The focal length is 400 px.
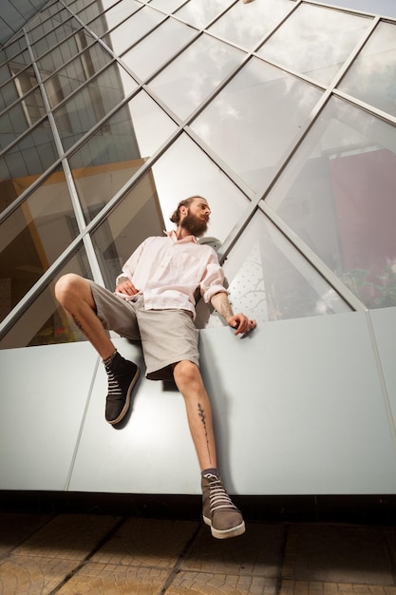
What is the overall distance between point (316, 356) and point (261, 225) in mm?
1445

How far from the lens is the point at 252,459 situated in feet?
6.37

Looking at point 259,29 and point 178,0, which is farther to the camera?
point 178,0

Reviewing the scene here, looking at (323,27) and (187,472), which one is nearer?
(187,472)

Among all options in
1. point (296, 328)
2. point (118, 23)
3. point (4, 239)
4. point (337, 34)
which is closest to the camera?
point (296, 328)

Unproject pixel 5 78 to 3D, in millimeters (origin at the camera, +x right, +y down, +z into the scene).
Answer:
(-3872, -4396, 7988)

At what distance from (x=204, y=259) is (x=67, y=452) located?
1494 mm

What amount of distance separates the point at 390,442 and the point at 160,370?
3.90 ft

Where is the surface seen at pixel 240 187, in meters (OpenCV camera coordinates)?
(0.40, -1.03, 3.75)

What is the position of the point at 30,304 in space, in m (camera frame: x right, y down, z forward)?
(-1.41, 0.06, 3.37)

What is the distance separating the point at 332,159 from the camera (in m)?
3.81

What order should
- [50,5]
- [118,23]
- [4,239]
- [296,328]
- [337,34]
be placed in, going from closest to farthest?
[296,328] < [4,239] < [337,34] < [118,23] < [50,5]

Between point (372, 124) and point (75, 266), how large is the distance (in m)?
3.28

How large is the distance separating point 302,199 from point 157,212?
4.39ft

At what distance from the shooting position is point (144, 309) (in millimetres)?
2477

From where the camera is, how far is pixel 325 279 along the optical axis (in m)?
2.79

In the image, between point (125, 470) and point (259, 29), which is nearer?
point (125, 470)

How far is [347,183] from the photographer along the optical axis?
3.51 meters

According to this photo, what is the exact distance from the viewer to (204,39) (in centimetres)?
662

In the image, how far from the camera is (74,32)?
28.7ft

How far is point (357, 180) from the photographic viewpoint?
3.54 metres

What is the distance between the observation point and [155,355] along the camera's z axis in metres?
2.25

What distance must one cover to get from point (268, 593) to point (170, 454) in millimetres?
729
